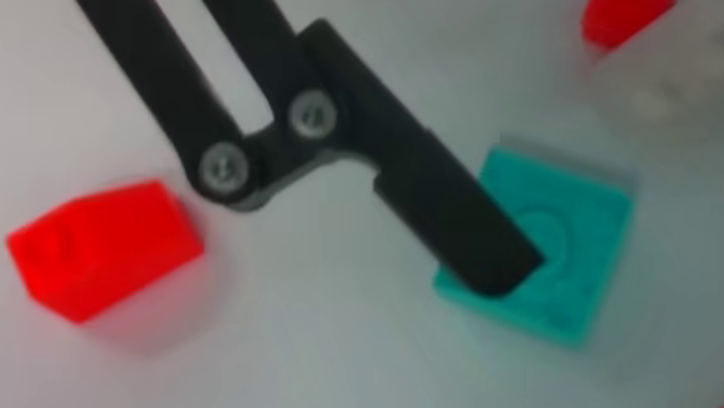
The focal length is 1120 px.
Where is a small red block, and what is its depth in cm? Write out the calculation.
Pixel: (102, 245)
Opposite edges: (29, 288), (179, 205)
Size in pixels = √((179 − 29)² + (288 − 205)²) = 171 px
Actual size ≈ 3.3 cm
Depth = focal length × actual size ÷ size in pixels = 1120 × 3.3 ÷ 171 = 21.6 cm
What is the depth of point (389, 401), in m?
0.227
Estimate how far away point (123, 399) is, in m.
0.232
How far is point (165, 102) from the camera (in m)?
0.144
